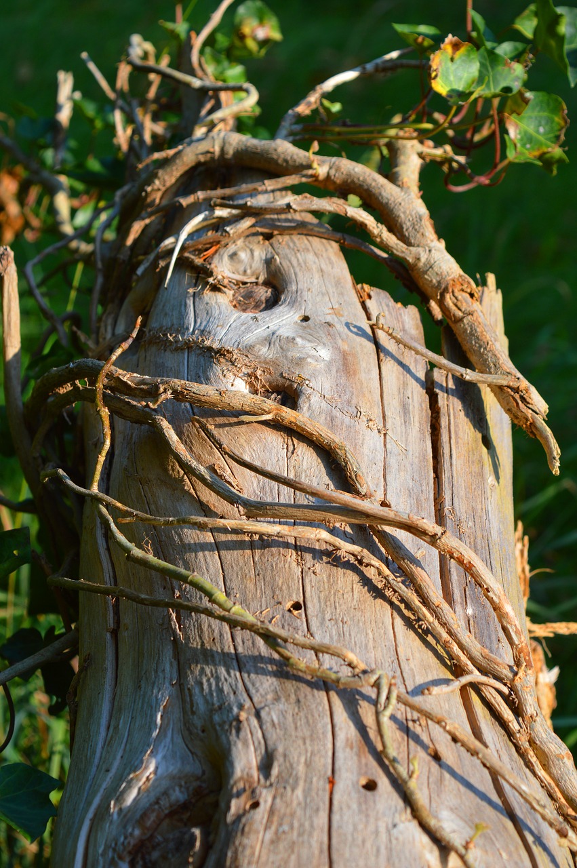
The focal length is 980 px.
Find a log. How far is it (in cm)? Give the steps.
Location: (220, 683)
Edge pixels: (282, 865), (303, 241)
Size in the image = √((303 − 282)² + (865 − 241)²) = 624 px
Real size ≈ 33.8 cm
Depth = focal length × real size ÷ size in the image = 980 × 33.8 ÷ 624 = 53.1 cm
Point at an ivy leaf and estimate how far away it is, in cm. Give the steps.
Location: (535, 129)
Edge pixels: (527, 90), (550, 173)
Size in the image = √((550 − 527)² + (173 − 90)²) = 86 px
Real size ≈ 6.1 cm
Depth = focal length × real size ÷ size in the image = 980 × 6.1 ÷ 86 = 69.5 cm
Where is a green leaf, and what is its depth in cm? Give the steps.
Location: (56, 675)
Edge pixels: (52, 626), (59, 713)
Size in the image = √((59 − 52)² + (713 − 626)²) = 87 px
Real size ≈ 5.8 cm
Depth = focal length × real size ÷ size in the image = 980 × 5.8 ÷ 87 = 65.3 cm
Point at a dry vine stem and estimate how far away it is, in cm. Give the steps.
Location: (400, 237)
Edge pixels: (216, 133), (556, 445)
Size in the image = √((556 − 216)² + (445 − 133)²) = 461 px
Real size ≈ 30.6 cm
Depth = focal length × real size ÷ size in the image = 980 × 30.6 ÷ 461 = 65.0 cm
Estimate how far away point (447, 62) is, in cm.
64.9
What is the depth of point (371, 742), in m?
0.479
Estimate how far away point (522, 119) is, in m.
0.690
